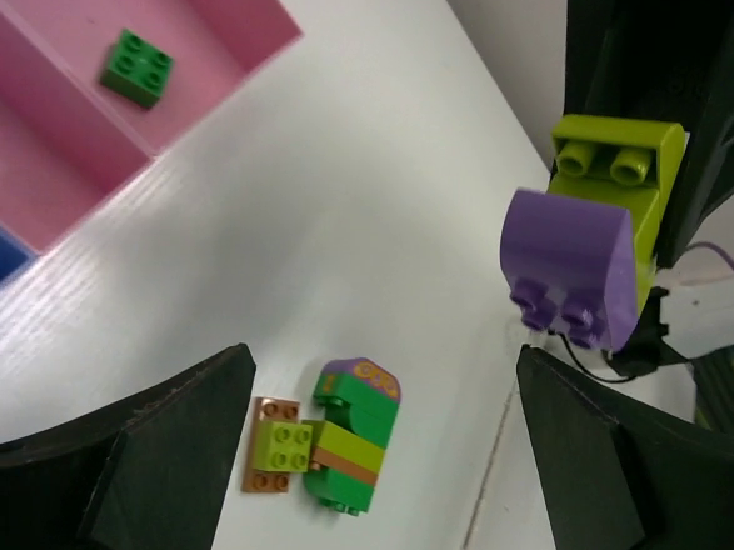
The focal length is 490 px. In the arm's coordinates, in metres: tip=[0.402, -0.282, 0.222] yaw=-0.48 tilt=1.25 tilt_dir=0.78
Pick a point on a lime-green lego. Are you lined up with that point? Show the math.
Lime-green lego: pixel (281, 449)
Going straight down, the gripper lands at: (163, 394)
Gap right in the picture ≈ 0.072 m
Gap up in the picture ≈ -0.034 m
Picture right, in the arm's axes = (cos(yaw), sin(yaw)) = (cos(-0.48), sin(-0.48)) = (0.887, -0.462)
Picture up, in the arm's axes = (-sin(yaw), cos(yaw)) = (0.462, 0.887)
Move = gap right × picture right + gap up × picture up = 0.072 × (0.887, -0.462) + (-0.034) × (0.462, 0.887) = (0.048, -0.063) m
Target = tip + move = (0.402, -0.282) + (0.048, -0.063) = (0.450, -0.345) m
Length of the move = √(0.048² + (-0.063)²) = 0.079 m
Lined up (within 0.02 m)? 0.079 ≥ 0.02, so no
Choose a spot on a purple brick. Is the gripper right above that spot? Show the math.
Purple brick: pixel (568, 264)
Going straight down, the gripper lands at: (163, 394)
Gap right in the picture ≈ 0.018 m
Gap up in the picture ≈ 0.020 m
Picture right, in the arm's axes = (cos(yaw), sin(yaw)) = (cos(-0.48), sin(-0.48)) = (0.887, -0.462)
Picture up, in the arm's axes = (-sin(yaw), cos(yaw)) = (0.462, 0.887)
Move = gap right × picture right + gap up × picture up = 0.018 × (0.887, -0.462) + 0.020 × (0.462, 0.887) = (0.025, 0.009) m
Target = tip + move = (0.402, -0.282) + (0.025, 0.009) = (0.427, -0.273) m
Length of the move = √(0.025² + 0.009²) = 0.027 m
Lined up (within 0.02 m)? 0.027 ≥ 0.02, so no
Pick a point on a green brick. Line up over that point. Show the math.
Green brick: pixel (138, 68)
Going straight down, the gripper lands at: (163, 394)
Gap right in the picture ≈ -0.046 m
Gap up in the picture ≈ 0.195 m
Picture right, in the arm's axes = (cos(yaw), sin(yaw)) = (cos(-0.48), sin(-0.48)) = (0.887, -0.462)
Picture up, in the arm's axes = (-sin(yaw), cos(yaw)) = (0.462, 0.887)
Move = gap right × picture right + gap up × picture up = -0.046 × (0.887, -0.462) + 0.195 × (0.462, 0.887) = (0.049, 0.194) m
Target = tip + move = (0.402, -0.282) + (0.049, 0.194) = (0.451, -0.088) m
Length of the move = √(0.049² + 0.194²) = 0.200 m
Lined up to begin with (within 0.02 m)? 0.200 ≥ 0.02, so no
